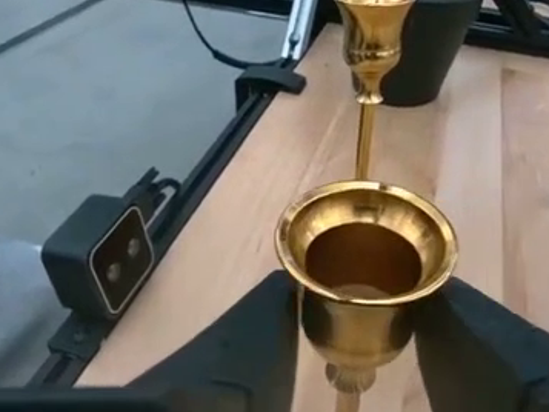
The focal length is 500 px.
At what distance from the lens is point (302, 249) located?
4.05 inches

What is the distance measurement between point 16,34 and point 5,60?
0.915 ft

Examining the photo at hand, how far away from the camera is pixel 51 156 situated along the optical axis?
1.746m

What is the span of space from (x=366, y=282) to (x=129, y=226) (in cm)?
17.2

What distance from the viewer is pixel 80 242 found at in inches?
9.34

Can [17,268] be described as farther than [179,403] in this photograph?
Yes

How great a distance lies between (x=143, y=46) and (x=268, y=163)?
2233 millimetres

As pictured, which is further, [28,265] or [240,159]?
[28,265]

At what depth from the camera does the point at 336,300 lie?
85mm

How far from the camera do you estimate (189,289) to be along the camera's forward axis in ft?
0.920

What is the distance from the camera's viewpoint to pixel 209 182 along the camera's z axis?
0.351 meters

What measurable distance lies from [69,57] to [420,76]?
7.313 ft

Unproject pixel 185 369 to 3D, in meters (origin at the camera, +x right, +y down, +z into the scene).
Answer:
(-0.011, 0.020, 0.062)

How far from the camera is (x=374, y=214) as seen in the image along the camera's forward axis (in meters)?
0.105

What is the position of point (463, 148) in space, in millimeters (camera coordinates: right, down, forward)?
(151, -46, 386)

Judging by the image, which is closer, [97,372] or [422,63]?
[97,372]

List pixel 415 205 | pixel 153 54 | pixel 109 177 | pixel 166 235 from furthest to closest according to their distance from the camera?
pixel 153 54 > pixel 109 177 > pixel 166 235 > pixel 415 205

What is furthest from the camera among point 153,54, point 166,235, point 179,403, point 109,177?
point 153,54

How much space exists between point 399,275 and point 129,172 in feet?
5.441

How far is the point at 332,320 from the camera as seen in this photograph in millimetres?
89

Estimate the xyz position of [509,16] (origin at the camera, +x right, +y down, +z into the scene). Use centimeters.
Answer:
(24.8, -20.0, 50.1)

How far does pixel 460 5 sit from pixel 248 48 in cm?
206.7

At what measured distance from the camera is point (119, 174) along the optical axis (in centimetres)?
167.5
